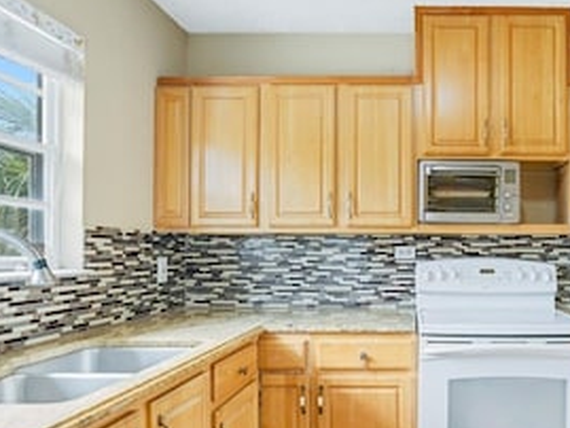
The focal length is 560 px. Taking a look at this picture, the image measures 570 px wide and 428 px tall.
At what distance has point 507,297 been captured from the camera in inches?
103

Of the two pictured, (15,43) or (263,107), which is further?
(263,107)

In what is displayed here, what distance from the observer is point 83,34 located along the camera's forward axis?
97.3 inches

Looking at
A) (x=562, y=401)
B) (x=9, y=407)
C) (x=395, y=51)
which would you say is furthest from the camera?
(x=395, y=51)

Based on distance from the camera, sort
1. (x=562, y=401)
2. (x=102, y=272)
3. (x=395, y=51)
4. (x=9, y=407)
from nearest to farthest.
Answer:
(x=9, y=407) → (x=562, y=401) → (x=102, y=272) → (x=395, y=51)

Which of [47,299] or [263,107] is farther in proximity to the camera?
[263,107]

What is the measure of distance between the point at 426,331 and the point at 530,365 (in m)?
0.47

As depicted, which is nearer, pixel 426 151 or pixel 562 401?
pixel 562 401

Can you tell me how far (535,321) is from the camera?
7.75ft

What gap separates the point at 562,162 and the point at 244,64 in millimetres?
1798

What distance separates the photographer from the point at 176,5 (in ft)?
9.98

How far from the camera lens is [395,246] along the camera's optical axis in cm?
301

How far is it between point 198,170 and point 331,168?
669 millimetres

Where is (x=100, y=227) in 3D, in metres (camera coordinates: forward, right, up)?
(2.59, -0.71, -0.07)

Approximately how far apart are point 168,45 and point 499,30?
1.67 metres

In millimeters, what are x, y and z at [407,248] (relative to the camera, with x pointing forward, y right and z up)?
(2993, 688, -194)

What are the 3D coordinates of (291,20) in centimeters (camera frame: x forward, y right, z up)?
(305, 8, 98)

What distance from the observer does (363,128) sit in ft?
9.29

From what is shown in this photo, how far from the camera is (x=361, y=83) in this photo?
285cm

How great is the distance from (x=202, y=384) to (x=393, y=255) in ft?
4.81

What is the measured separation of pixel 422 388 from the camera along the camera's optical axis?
2257 mm

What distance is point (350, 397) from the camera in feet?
7.85

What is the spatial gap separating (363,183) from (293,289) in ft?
2.43
